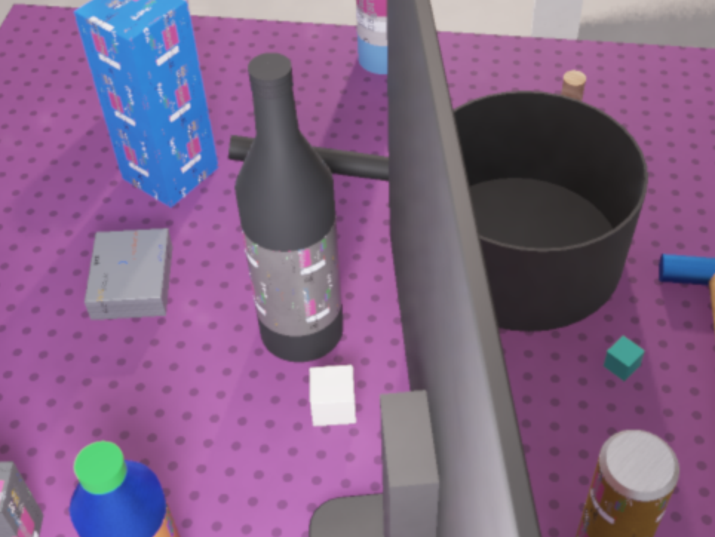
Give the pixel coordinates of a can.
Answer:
(626, 503)

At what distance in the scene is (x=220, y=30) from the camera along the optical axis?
1212mm

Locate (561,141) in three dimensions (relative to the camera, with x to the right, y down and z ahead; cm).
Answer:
(19.8, -12.3, 98.4)

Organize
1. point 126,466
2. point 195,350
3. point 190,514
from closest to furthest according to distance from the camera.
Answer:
point 126,466 → point 190,514 → point 195,350

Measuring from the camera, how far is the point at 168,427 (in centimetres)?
86.6

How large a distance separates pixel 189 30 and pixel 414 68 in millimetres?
491

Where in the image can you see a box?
(129,275)

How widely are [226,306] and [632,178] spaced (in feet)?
1.281

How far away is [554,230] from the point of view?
98.7cm

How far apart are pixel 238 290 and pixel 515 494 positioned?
26.57 inches

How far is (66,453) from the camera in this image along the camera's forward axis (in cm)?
85.4

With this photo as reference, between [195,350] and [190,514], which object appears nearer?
[190,514]

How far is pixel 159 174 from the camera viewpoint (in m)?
0.995

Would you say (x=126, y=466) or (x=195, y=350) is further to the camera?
(x=195, y=350)

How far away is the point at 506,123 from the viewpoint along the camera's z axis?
97.9 centimetres

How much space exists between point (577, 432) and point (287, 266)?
0.919 ft

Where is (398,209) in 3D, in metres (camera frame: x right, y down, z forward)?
(0.027, -0.039, 0.675)

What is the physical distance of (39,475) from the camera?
84.2cm

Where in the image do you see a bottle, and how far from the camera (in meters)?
(126,525), 0.671 meters

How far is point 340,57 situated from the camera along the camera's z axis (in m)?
1.173
